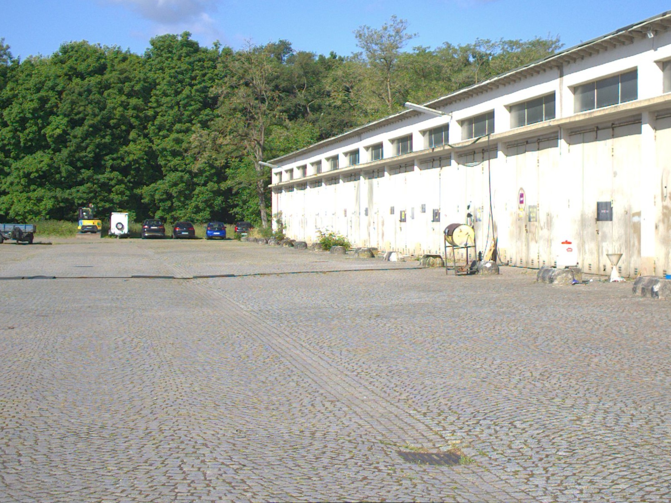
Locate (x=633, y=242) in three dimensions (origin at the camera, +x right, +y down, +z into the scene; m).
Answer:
(6.98, -0.21, 33.59)

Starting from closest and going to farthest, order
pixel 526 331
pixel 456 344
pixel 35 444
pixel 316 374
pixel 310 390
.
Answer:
1. pixel 35 444
2. pixel 310 390
3. pixel 316 374
4. pixel 456 344
5. pixel 526 331

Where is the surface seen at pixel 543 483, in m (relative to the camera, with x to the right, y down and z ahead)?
(1.27, 1.41, 8.79)

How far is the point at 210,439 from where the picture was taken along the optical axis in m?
10.1

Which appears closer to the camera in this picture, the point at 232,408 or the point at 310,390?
the point at 232,408

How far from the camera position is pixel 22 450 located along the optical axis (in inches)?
369

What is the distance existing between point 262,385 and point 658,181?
19795mm

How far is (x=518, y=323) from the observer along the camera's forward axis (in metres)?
20.3

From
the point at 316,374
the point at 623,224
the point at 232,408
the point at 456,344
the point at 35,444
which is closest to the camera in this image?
the point at 35,444

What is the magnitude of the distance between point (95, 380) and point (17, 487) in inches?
214

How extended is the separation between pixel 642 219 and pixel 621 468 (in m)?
24.5

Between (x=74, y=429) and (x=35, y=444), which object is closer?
(x=35, y=444)

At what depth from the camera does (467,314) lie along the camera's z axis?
22.2 m

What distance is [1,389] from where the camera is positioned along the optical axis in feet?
42.0

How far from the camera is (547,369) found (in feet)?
47.6

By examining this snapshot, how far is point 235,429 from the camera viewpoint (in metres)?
10.6

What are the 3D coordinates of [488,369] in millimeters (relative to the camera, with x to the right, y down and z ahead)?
(1575, 1201, 14733)

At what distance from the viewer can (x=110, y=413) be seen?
11.2 meters

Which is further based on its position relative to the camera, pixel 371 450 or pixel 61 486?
pixel 371 450

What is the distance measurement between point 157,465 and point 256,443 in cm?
123

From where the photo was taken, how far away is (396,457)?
32.2 feet

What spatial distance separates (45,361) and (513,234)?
96.2 feet

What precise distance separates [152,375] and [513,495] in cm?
627
